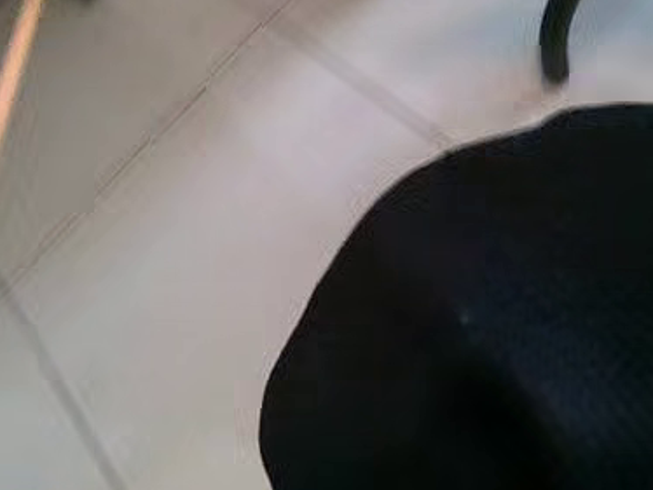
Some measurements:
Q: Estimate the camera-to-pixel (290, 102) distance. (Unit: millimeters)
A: 1028
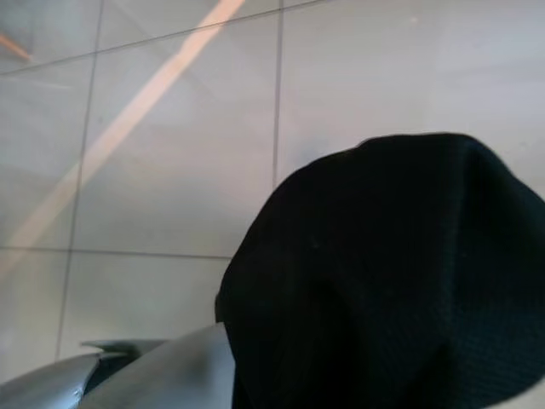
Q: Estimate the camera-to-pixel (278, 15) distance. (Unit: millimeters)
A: 860
